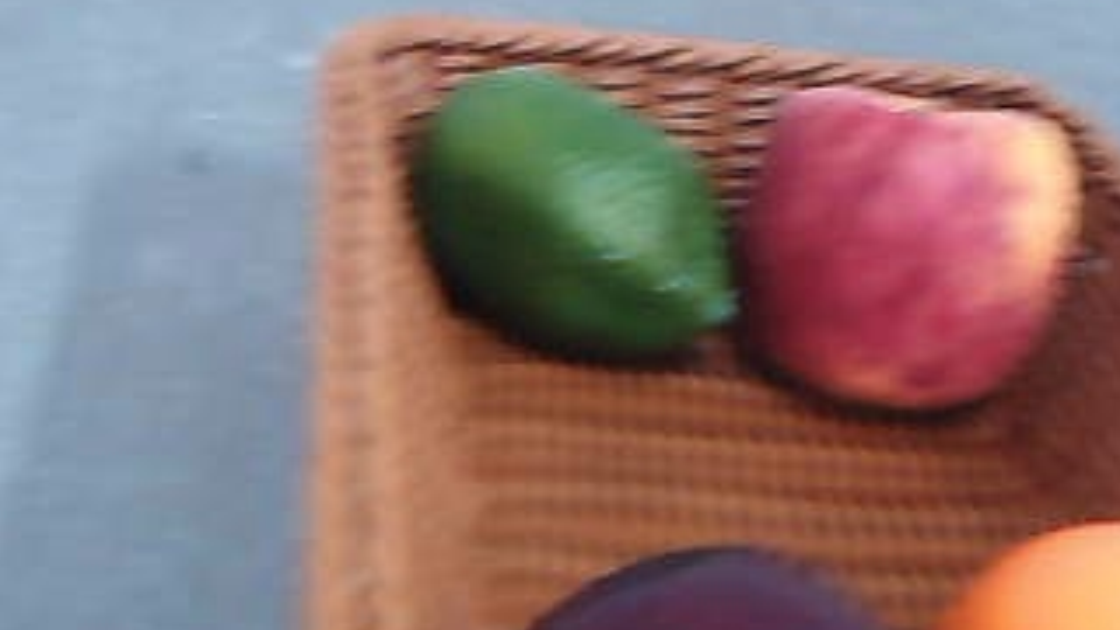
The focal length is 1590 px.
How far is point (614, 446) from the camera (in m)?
0.351
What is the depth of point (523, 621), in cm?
29.9
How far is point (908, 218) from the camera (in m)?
0.333
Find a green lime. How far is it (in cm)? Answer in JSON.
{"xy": [572, 225], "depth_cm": 34.9}
